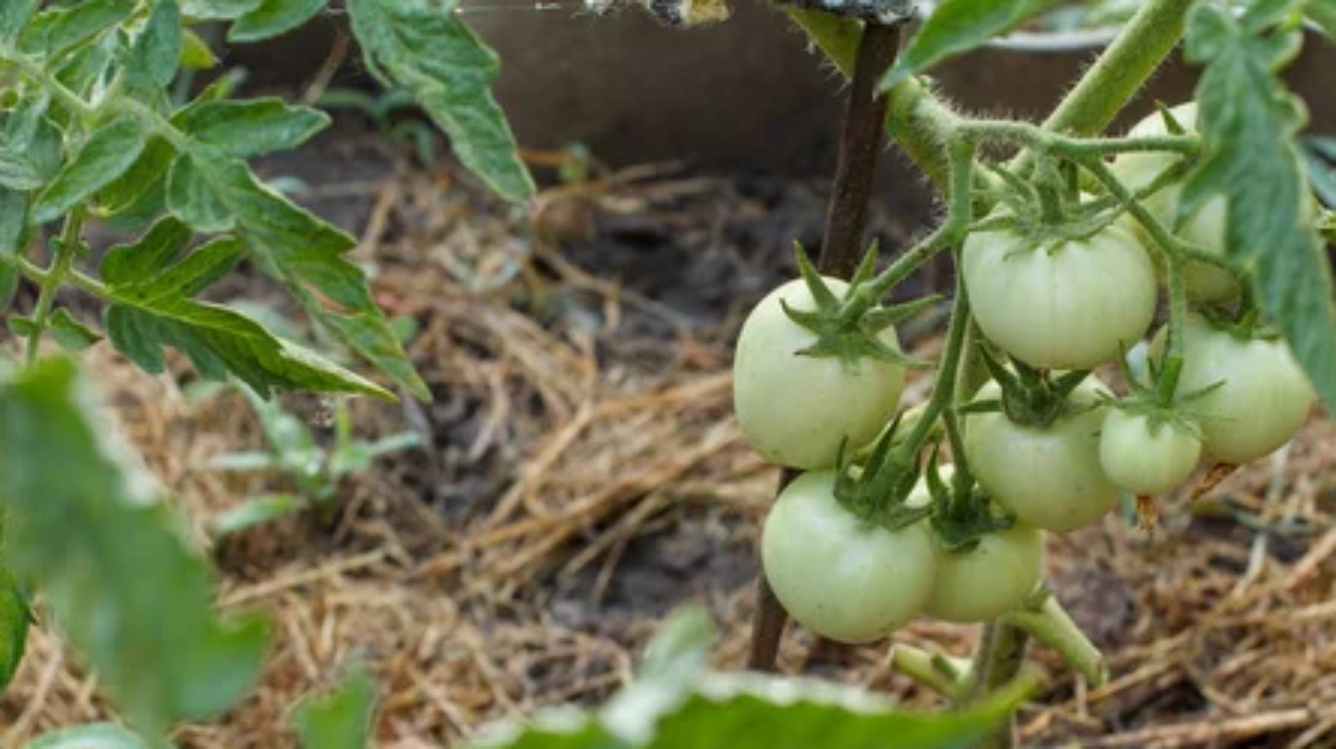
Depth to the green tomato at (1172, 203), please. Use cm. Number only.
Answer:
79.4
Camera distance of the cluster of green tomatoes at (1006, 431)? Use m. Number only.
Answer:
0.799
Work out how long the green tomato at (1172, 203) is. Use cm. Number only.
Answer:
5.1
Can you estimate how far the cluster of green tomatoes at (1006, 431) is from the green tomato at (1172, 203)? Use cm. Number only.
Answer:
7.3
